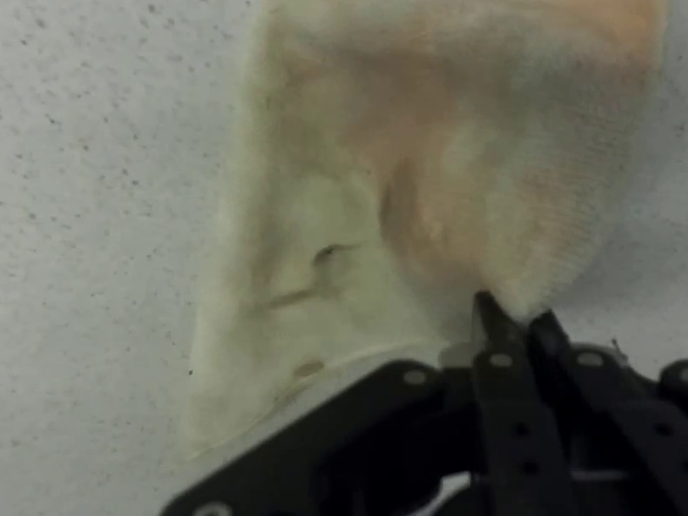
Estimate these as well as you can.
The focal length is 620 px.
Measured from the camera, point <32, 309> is twenty-eight centimetres away.
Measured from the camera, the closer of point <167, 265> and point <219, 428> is point <167, 265>.
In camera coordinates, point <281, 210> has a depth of twenty-five centimetres.
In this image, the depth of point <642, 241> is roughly twenty-eight centimetres.
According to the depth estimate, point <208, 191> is twenty-six centimetres from the camera.
